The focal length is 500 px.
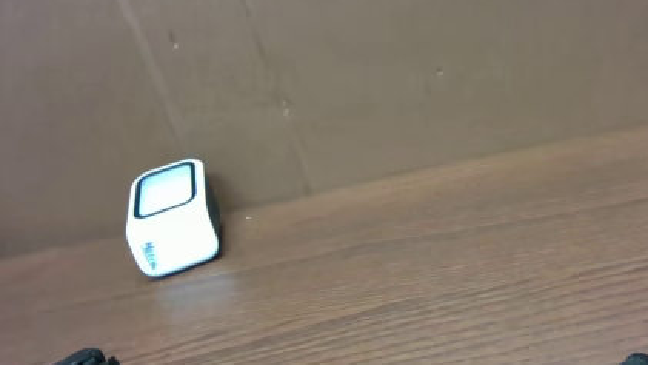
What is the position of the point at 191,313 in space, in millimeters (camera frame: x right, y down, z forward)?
(-124, 125, 487)

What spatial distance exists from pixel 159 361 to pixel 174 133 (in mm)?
319

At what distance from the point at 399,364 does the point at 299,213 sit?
0.999ft

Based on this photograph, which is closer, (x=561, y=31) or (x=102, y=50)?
(x=561, y=31)

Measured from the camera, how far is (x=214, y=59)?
0.611 m

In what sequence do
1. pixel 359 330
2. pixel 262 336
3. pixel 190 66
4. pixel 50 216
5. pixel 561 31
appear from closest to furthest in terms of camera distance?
1. pixel 359 330
2. pixel 262 336
3. pixel 561 31
4. pixel 190 66
5. pixel 50 216

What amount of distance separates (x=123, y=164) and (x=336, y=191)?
0.290 metres

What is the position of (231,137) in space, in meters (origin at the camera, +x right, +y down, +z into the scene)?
(-0.115, -0.056, 0.654)

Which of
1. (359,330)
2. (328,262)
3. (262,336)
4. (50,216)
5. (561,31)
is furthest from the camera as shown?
(50,216)

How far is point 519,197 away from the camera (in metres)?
0.490

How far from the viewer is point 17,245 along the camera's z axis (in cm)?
79.7

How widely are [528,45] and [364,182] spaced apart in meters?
0.257

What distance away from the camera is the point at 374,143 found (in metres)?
0.624

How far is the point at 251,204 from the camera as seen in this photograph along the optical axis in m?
0.693

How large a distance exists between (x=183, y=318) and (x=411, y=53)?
1.214ft

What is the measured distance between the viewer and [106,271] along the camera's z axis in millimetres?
636

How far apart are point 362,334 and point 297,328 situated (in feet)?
0.201

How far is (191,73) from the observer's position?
2.048 ft

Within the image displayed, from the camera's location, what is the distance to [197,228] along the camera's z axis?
55.6cm

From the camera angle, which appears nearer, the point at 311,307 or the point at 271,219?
the point at 311,307

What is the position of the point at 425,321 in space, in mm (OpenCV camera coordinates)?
(78, 106, 372)

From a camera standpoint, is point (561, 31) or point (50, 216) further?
point (50, 216)

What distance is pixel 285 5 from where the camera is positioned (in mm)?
569
